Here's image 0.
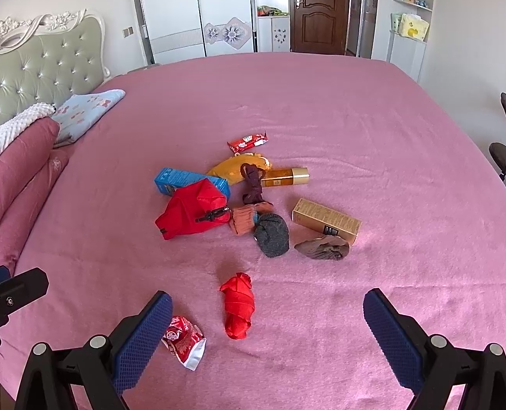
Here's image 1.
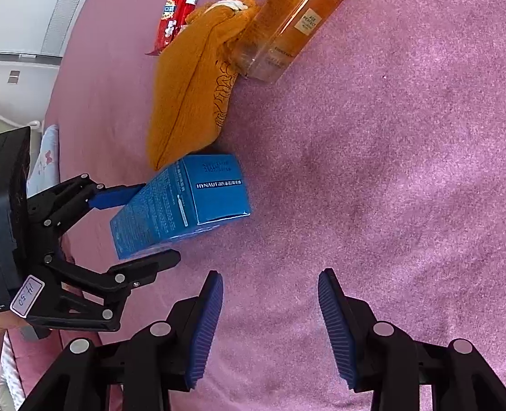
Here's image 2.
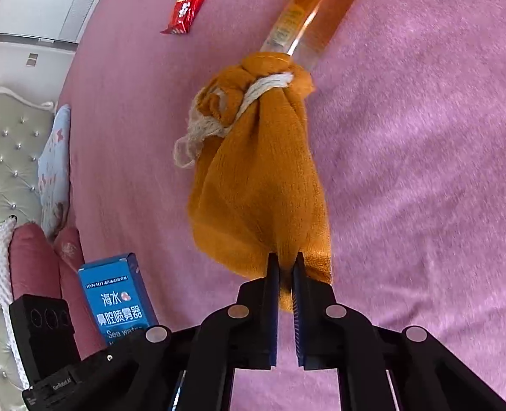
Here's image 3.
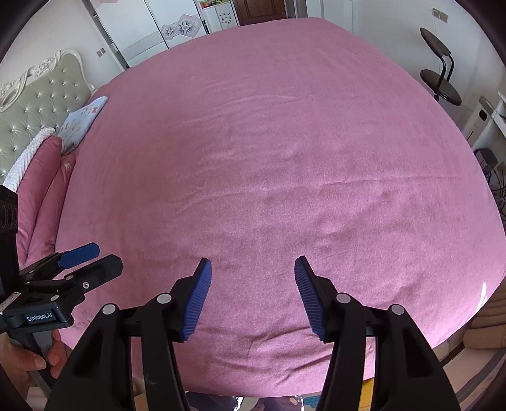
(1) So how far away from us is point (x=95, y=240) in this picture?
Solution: 429 millimeters
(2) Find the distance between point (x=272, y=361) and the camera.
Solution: 237 millimeters
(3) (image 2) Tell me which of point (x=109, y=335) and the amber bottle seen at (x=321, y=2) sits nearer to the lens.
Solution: The amber bottle seen at (x=321, y=2)
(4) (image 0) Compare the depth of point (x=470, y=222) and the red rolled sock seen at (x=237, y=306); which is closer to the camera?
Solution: The red rolled sock seen at (x=237, y=306)
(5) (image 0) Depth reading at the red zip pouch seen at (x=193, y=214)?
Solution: 426 millimeters
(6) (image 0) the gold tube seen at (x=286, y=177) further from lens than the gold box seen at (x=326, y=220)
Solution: Yep
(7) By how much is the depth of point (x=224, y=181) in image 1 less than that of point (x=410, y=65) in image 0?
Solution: 1219 millimeters
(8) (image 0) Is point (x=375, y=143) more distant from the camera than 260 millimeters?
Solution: Yep
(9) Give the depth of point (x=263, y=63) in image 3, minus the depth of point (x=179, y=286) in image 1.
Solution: 326 millimeters
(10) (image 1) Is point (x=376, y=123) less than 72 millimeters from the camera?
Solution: Nope
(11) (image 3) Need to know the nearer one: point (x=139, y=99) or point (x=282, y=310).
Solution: Point (x=282, y=310)
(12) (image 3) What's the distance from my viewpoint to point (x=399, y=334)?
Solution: 46 millimeters
